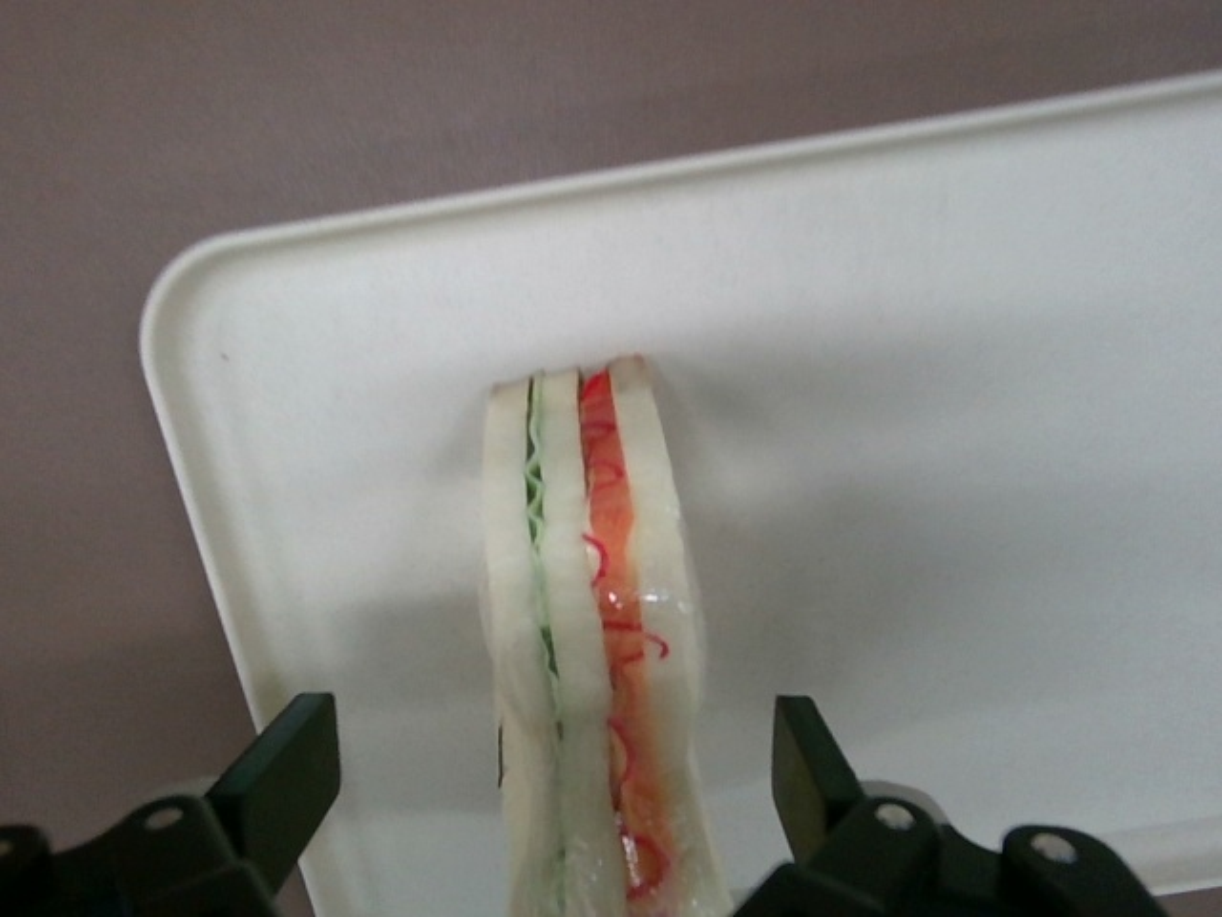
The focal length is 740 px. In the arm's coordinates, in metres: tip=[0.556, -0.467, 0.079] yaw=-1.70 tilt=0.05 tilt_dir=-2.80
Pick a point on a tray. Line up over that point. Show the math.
Tray: at (930, 339)
Where the gripper would land: (561, 705)
Offset right in the picture ≈ 0.108 m
Offset up in the picture ≈ 0.076 m
Picture right, in the arm's axes = (cos(yaw), sin(yaw)) = (cos(-1.70), sin(-1.70)) = (-0.129, -0.992)
Picture up, in the arm's axes = (-sin(yaw), cos(yaw)) = (0.992, -0.129)
Move = offset right · picture right + offset up · picture up = 0.108 · (-0.129, -0.992) + 0.076 · (0.992, -0.129) = (0.061, -0.117) m
Target = tip + move = (0.556, -0.467) + (0.061, -0.117) = (0.617, -0.584) m
Distance to move = √(0.061² + (-0.117)²) = 0.132 m
Lined up already (within 0.02 m)? 0.132 ≥ 0.02, so no
